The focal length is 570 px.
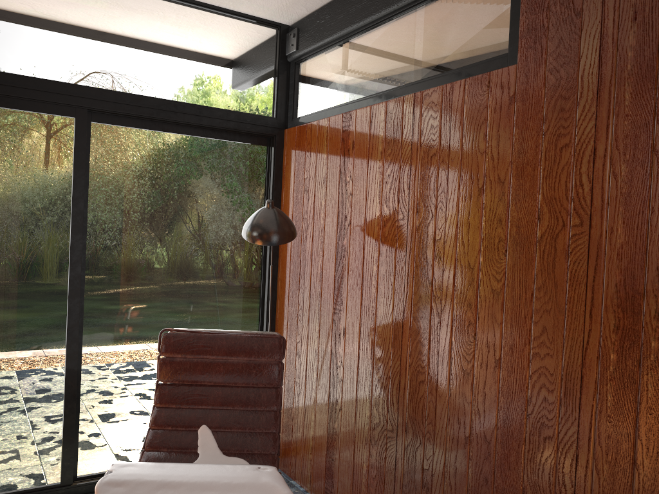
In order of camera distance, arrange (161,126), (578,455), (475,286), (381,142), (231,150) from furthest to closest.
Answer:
(231,150), (161,126), (381,142), (475,286), (578,455)

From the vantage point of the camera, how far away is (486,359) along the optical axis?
6.57 ft

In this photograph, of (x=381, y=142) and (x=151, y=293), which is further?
(x=151, y=293)

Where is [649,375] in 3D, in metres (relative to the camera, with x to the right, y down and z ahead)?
(0.85, 0.34, 1.52)

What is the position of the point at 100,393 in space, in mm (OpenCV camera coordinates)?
(-1178, 757, 2938)

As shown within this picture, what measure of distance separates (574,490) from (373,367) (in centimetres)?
103

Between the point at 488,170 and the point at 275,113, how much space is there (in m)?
1.66

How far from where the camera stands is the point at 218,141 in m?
3.21

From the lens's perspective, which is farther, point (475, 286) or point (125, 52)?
point (125, 52)

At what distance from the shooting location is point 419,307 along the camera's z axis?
231 centimetres

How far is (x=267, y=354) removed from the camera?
2653 mm

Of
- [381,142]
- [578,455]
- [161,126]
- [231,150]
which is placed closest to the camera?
[578,455]

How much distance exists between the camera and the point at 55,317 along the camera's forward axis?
2.77 metres

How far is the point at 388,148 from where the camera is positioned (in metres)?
2.51

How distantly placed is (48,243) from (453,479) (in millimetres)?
2103

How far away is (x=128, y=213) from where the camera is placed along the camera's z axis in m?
2.97

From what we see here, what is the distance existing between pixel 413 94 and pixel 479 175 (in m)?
0.53

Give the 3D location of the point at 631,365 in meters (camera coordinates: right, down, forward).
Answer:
(0.83, 0.32, 1.56)

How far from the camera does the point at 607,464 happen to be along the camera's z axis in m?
1.61

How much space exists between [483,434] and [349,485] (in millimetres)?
938

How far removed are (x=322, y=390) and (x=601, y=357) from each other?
157cm

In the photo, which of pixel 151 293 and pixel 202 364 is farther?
pixel 151 293

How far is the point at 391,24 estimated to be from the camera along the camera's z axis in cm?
258
